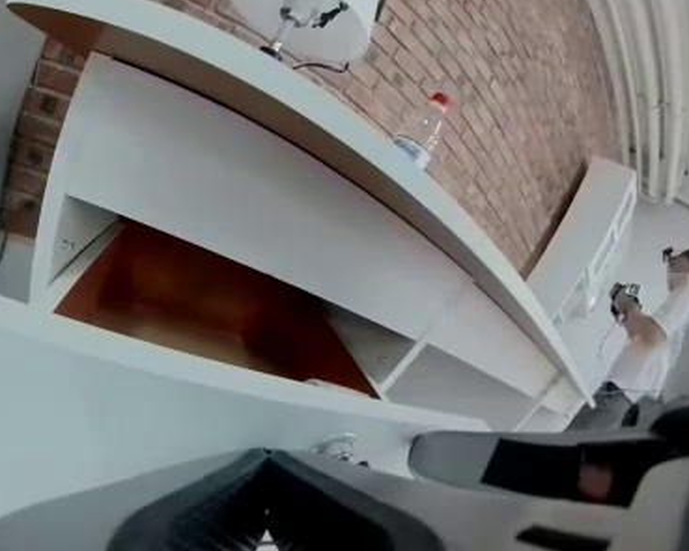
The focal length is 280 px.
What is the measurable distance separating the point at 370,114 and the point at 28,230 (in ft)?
3.132

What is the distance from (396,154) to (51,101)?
0.734 m

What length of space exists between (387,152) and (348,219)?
0.076 metres

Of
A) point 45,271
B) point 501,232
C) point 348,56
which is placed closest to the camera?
point 45,271

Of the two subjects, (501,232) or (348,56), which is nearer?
(348,56)

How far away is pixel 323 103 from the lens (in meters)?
0.097

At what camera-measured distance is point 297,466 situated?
82 millimetres

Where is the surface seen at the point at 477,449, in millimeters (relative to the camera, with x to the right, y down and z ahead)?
(62, 73, 112)

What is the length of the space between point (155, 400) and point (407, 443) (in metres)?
0.123

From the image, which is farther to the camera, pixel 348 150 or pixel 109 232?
pixel 109 232

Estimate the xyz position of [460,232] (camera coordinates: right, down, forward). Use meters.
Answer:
(0.061, -0.023, 0.151)

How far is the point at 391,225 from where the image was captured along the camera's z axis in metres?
0.205

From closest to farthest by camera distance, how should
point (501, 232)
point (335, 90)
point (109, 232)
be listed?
point (109, 232) → point (335, 90) → point (501, 232)

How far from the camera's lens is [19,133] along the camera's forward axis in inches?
12.66

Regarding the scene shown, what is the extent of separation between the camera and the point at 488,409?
2.143 feet

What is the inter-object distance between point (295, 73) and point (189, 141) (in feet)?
0.249

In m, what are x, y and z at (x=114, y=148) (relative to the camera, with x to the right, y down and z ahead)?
(-0.115, -0.072, 0.111)

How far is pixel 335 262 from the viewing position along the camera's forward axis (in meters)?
0.199

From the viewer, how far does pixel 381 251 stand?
21.1 centimetres

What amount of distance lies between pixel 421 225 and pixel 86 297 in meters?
0.267

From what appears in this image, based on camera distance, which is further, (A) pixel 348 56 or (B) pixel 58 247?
(A) pixel 348 56

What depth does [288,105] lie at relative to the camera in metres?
0.092

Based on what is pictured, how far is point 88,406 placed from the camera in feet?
0.206
